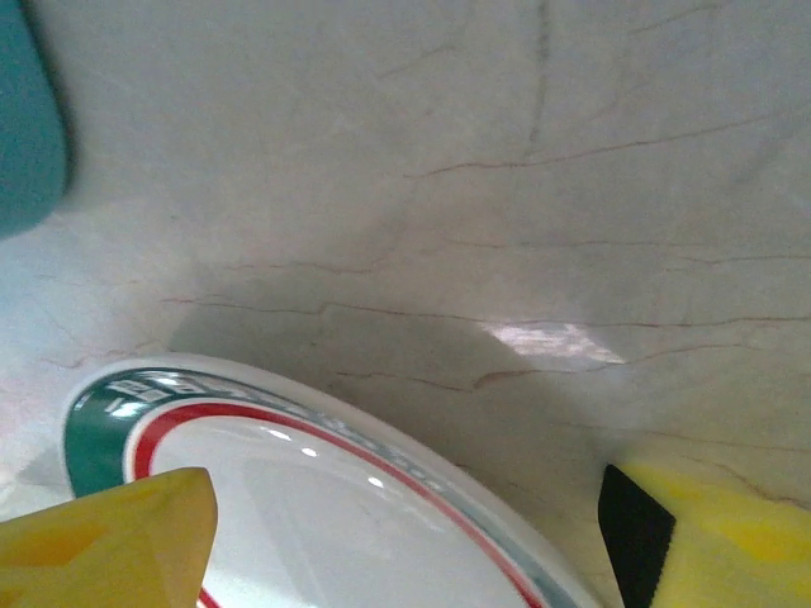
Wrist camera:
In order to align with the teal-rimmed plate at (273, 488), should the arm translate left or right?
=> left
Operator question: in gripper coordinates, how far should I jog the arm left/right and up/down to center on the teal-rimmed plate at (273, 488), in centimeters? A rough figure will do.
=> left 4, then down 4
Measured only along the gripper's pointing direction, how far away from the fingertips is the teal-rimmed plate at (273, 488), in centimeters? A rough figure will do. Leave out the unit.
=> 3
